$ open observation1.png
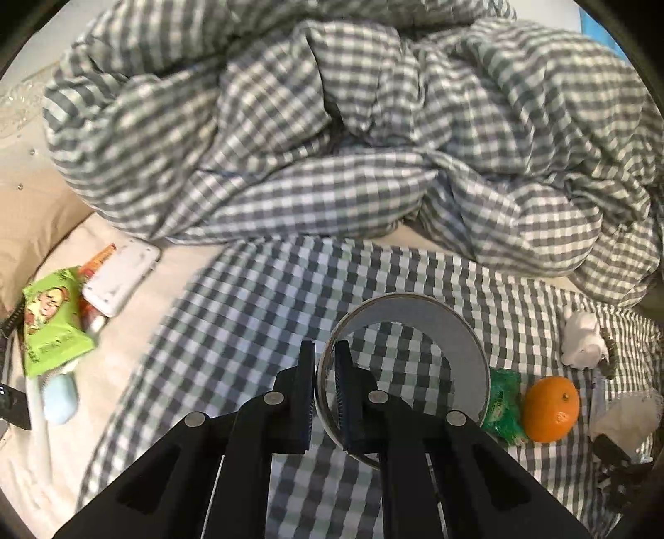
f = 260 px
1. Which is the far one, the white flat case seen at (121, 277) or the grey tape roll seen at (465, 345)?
The white flat case
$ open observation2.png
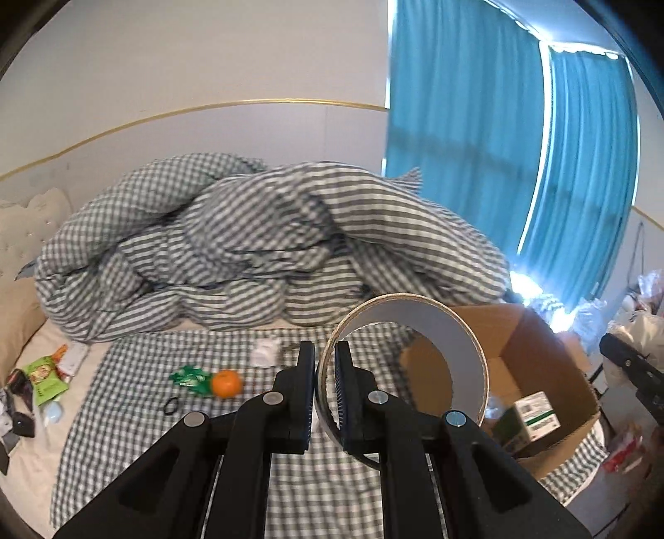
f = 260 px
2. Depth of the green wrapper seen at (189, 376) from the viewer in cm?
About 40.5 centimetres
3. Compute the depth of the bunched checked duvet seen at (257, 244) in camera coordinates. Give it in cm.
About 48.2 centimetres
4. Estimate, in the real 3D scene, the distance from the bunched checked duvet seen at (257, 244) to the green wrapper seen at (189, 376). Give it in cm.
About 28.6 centimetres
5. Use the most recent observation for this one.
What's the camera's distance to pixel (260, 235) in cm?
About 47.5 centimetres
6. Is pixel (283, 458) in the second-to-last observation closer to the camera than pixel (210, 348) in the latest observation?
Yes
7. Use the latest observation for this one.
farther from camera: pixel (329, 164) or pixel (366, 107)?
Pixel (366, 107)
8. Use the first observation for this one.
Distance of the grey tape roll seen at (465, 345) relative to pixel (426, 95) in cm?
About 22.1 centimetres
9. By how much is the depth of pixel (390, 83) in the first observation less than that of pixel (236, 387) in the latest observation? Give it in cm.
22.1 centimetres
